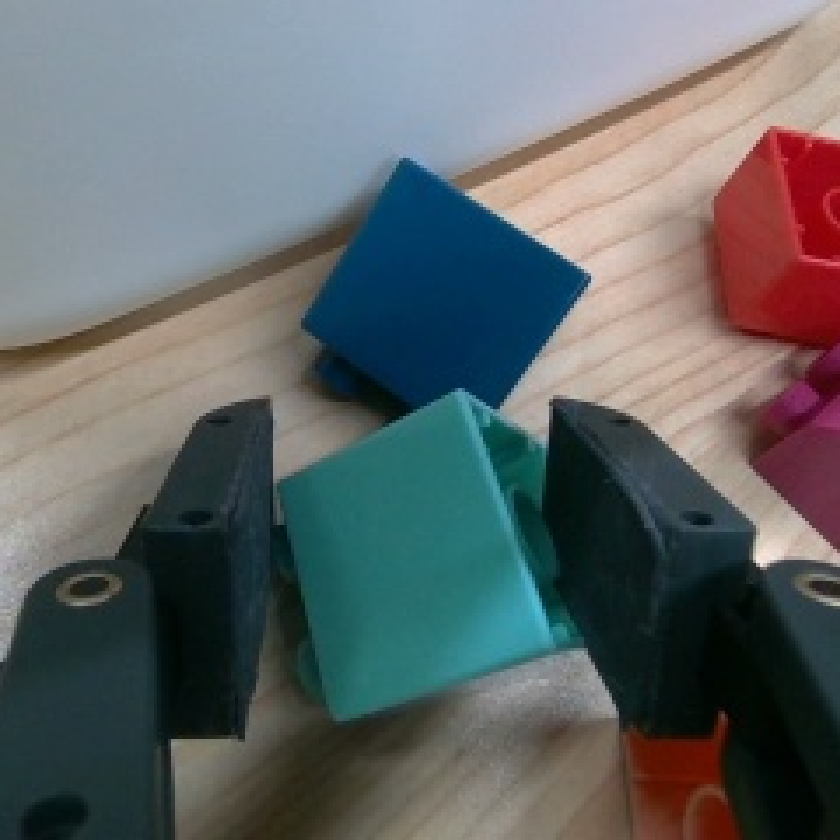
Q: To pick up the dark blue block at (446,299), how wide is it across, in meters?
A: About 0.030 meters, judging by the image.
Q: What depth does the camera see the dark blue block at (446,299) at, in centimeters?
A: Depth: 10.7 centimeters.
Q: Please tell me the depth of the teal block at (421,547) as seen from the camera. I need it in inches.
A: It's about 3.2 inches away.
